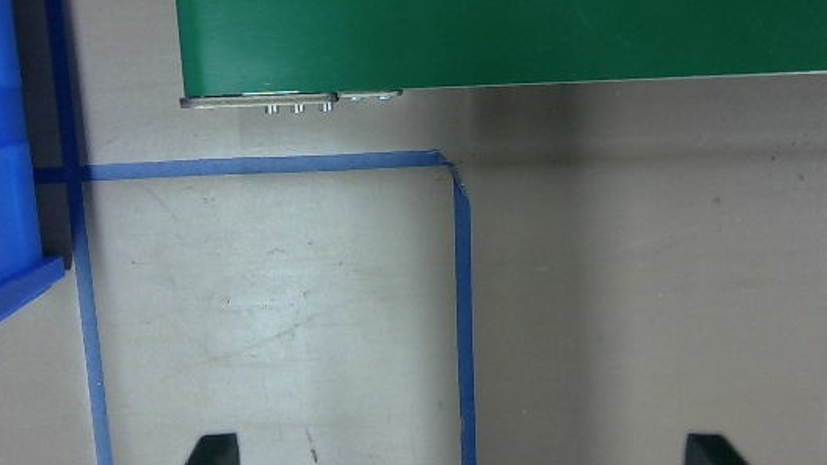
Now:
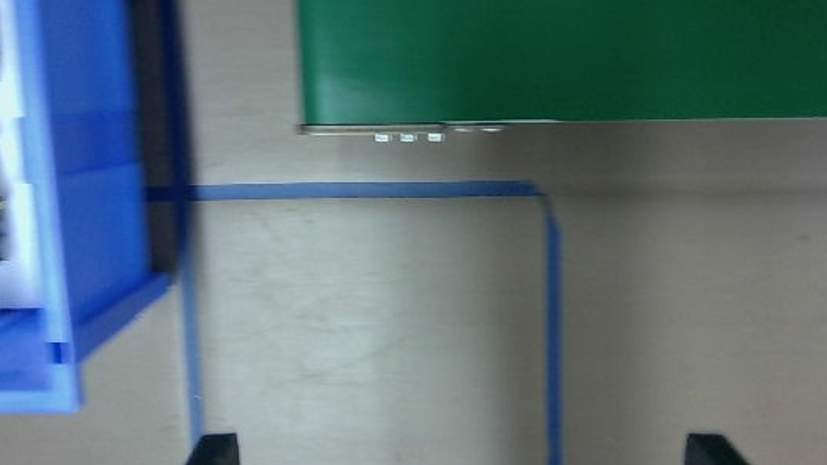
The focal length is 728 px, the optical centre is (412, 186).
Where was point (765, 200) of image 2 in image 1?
[672, 166]
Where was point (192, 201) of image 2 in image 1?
[86, 182]
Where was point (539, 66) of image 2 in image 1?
[429, 31]
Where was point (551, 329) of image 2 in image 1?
[462, 302]
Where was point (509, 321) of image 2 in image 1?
[419, 295]
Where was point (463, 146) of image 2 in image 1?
[366, 116]
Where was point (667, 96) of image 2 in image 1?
[562, 60]
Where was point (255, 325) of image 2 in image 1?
[157, 308]
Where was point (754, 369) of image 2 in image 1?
[666, 337]
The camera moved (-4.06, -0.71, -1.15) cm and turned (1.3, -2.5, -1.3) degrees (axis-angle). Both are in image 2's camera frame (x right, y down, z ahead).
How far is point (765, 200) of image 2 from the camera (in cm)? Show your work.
Match in image 1: (672, 166)
Lens distortion: small
Corrected for the turn = (672, 166) rotated by (-1.3, 2.5, 1.3) degrees = (709, 189)
Disparity in x = 709 - 765 = -56 px
Pixels from centre = 709 - 412 = 297 px
Depth = (focal length * move right - pixels from centre * move ahead) / disparity = (728 * (-4.06) - 297 * (-1.15)) / (-56) = (-2955.68 - (-341.55)) / (-56) = -2614.13 / (-56) = 46.7 cm
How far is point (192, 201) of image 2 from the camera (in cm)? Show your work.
Match in image 1: (86, 182)
Lens distortion: small
Corrected for the turn = (86, 182) rotated by (-1.3, 2.5, 1.3) degrees = (123, 192)
Disparity in x = 123 - 192 = -69 px
Pixels from centre = 123 - 412 = -289 px
Depth = (focal length * move right - pixels from centre * move ahead) / disparity = (728 * (-4.06) - (-289) * (-1.15)) / (-69) = (-2955.68 - 332.35) / (-69) = -3288.03 / (-69) = 47.7 cm
